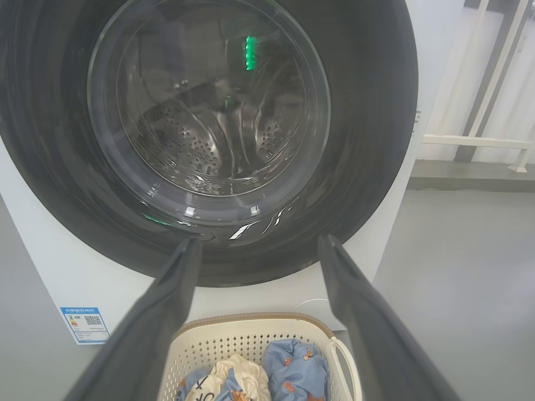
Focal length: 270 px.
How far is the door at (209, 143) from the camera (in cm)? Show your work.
True span: about 48.2 cm
Endpoints: (4, 143), (407, 143)
Span in pixels = 407 - 4 = 403 px
Distance = focal length * true span / span in pixels = 270 * 48.2 / 403 = 32.3 cm
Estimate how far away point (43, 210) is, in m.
0.379
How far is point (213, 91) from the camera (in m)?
0.361
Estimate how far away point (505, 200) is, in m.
1.324
